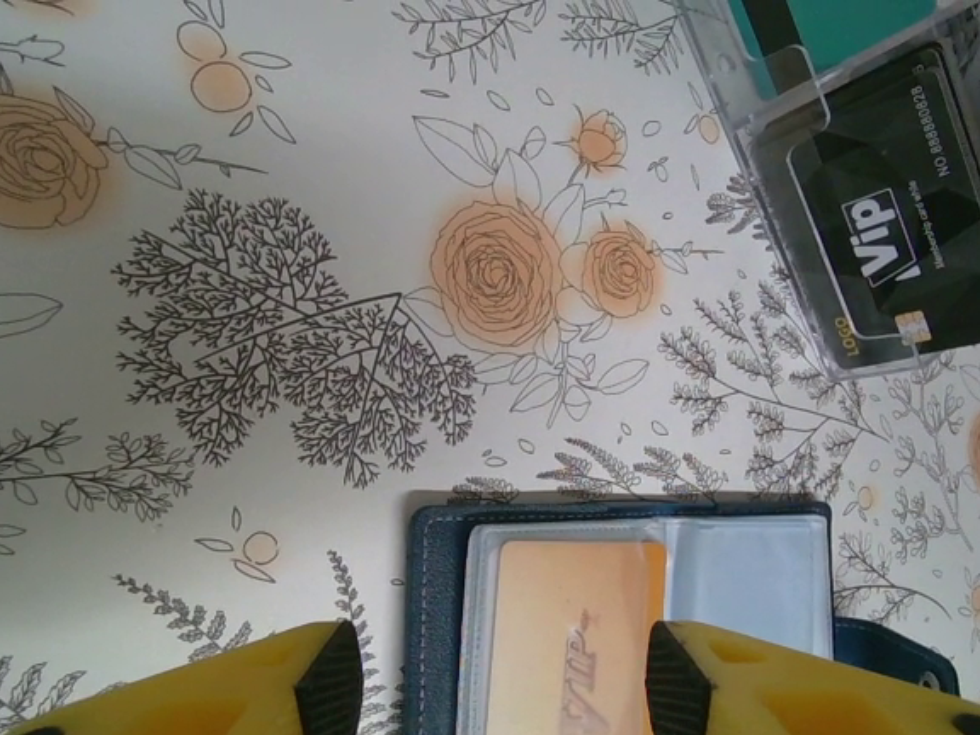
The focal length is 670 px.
1. Starting at the black card at column 904, row 215 in the picture, which horizontal direction leads toward the tan-orange card at column 575, row 655, left or right?
A) right
B) left
B
2. In image pixels, stepping by dx = x of the tan-orange card at column 575, row 655 minus x of the black card at column 904, row 215 moves you which way, right or left?
A) left
B) right
A
3. With y measured upward from the image's bottom edge, which of the tan-orange card at column 575, row 655 or the black card at column 904, row 215 comes first when sorting by y ascending?
A) the tan-orange card
B) the black card
A
4. Sliding a ruler held flat across the picture from its top edge downward, which of the black card at column 904, row 215 or the tan-orange card at column 575, row 655 does the ruler reach first?
A) the tan-orange card
B) the black card
B
